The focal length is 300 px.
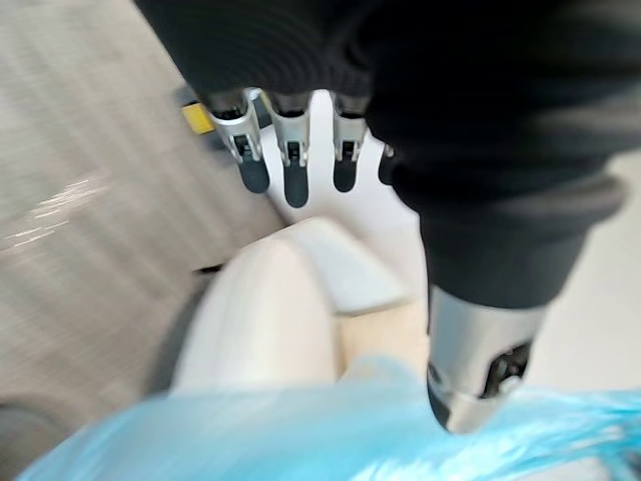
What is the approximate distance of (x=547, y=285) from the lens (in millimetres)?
60

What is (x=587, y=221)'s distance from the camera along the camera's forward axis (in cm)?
5.3

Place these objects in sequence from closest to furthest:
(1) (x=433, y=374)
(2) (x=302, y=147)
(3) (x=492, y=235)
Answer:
1. (3) (x=492, y=235)
2. (1) (x=433, y=374)
3. (2) (x=302, y=147)

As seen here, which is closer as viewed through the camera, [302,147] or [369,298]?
[302,147]

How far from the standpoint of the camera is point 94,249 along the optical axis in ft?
2.272

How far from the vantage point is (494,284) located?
61mm

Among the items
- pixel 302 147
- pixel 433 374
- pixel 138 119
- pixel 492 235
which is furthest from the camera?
pixel 138 119

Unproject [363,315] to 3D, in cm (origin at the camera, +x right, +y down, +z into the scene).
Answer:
(11.3, 21.2, 97.4)

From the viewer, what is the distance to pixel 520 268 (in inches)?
2.27

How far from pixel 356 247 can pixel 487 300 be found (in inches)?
32.75

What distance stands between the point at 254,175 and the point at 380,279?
78.9 cm

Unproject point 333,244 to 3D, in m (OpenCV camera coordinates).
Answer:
(0.014, -0.016, 0.876)

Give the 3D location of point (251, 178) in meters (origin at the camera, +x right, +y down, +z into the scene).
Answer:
(-0.044, -0.041, 0.176)

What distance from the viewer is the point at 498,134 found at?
0.048 meters

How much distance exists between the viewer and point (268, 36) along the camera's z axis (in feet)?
0.197

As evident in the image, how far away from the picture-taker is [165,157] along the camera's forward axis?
2.876 ft

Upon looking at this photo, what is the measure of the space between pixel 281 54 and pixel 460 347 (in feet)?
0.254

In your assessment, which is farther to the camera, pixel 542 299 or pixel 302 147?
pixel 302 147

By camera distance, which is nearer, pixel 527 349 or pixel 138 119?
pixel 527 349

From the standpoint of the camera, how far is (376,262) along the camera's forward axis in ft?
3.028

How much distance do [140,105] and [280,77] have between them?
1.013m
